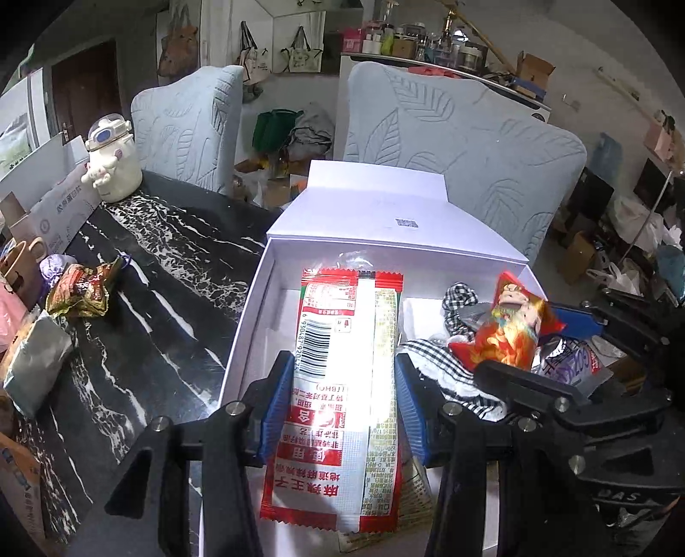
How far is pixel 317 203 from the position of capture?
270 millimetres

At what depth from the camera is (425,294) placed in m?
0.221

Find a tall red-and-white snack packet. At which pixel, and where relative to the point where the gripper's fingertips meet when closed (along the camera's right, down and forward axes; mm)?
[338, 377], offset (-1, 5, -16)

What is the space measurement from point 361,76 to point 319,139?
1.441 meters

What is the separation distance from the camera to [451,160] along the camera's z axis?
380 mm

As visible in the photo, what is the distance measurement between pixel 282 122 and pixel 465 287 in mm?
1873

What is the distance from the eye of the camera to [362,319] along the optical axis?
0.132m

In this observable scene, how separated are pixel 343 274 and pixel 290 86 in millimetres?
2209

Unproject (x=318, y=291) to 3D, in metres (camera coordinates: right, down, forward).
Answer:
(-0.013, 0.001, 0.142)

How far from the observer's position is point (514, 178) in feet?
1.125

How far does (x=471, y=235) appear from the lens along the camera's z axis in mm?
226

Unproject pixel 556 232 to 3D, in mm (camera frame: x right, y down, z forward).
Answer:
(1919, -513, 1723)

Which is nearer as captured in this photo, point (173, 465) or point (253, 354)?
point (173, 465)

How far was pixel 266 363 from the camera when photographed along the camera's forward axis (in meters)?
0.171

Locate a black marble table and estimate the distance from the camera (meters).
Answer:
(141, 300), 0.206 meters

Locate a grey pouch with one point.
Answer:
(37,369)

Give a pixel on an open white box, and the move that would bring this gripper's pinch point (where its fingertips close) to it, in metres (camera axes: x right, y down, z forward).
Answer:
[257,300], offset (-0.053, -0.028, 0.030)

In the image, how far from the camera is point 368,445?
0.317 feet

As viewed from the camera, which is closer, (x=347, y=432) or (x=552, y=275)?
(x=347, y=432)

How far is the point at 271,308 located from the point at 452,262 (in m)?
0.144

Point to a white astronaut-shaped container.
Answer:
(111, 165)

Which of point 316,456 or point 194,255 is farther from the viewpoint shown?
point 194,255

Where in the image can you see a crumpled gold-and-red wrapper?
[81,291]
